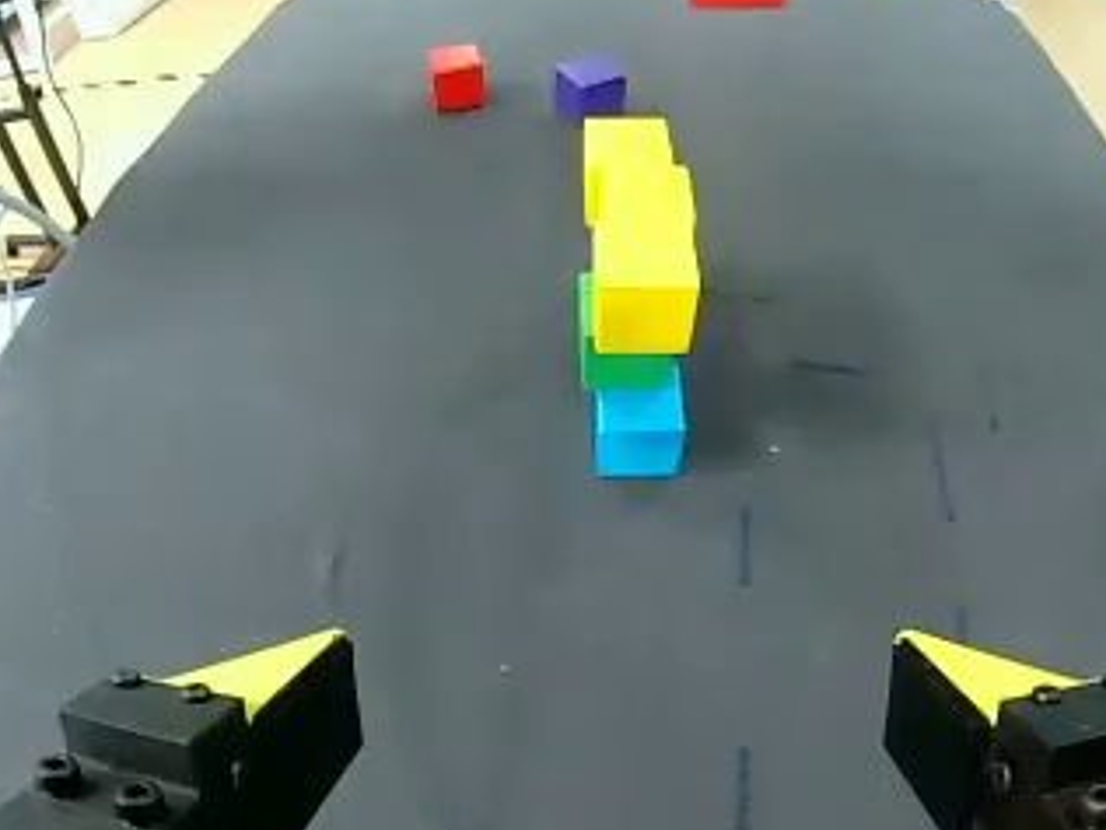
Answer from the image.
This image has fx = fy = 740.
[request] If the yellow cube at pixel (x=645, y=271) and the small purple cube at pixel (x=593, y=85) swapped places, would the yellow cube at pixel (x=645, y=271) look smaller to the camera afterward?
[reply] yes
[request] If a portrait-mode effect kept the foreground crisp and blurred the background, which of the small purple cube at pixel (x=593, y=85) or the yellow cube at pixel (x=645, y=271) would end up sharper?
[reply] the yellow cube
